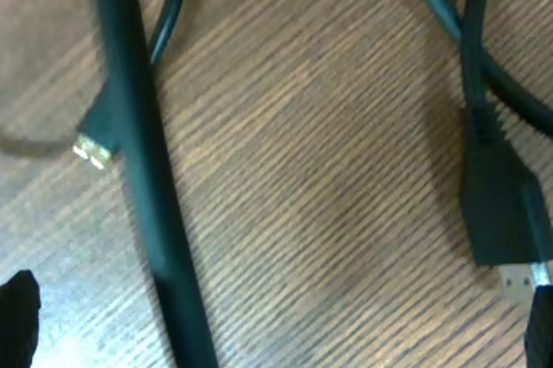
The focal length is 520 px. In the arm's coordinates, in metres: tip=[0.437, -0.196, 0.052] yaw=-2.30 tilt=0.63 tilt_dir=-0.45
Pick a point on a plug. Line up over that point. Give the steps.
Plug: pixel (512, 238)
Spot straight below the gripper: (330, 275)
Gap right in the image ≈ 0.047 m
Gap up in the image ≈ 0.011 m
Image right, in the arm's axes = (cos(yaw), sin(yaw)) = (cos(-2.30), sin(-2.30)) = (-0.666, -0.746)
Image up, in the arm's axes = (-sin(yaw), cos(yaw)) = (0.746, -0.666)
Move = gap right · image right + gap up · image up = 0.047 · (-0.666, -0.746) + 0.011 · (0.746, -0.666) = (-0.023, -0.042) m
Target = tip + move = (0.437, -0.196) + (-0.023, -0.042) = (0.414, -0.238) m
Length of the move = √((-0.023)² + (-0.042)²) = 0.048 m
Lined up before moving (within 0.02 m)? 0.048 ≥ 0.02, so no
